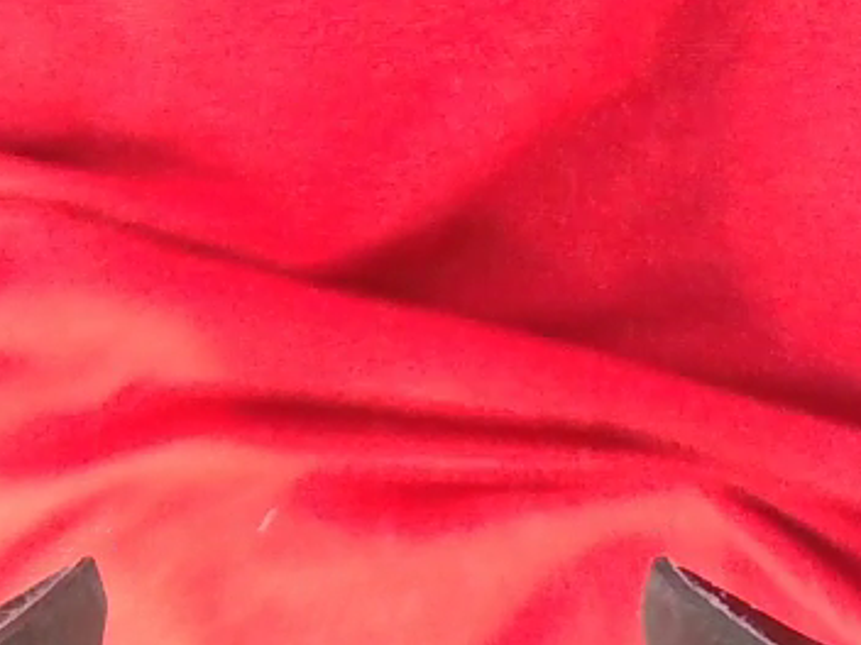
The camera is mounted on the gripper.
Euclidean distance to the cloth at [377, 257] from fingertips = 0.070 metres
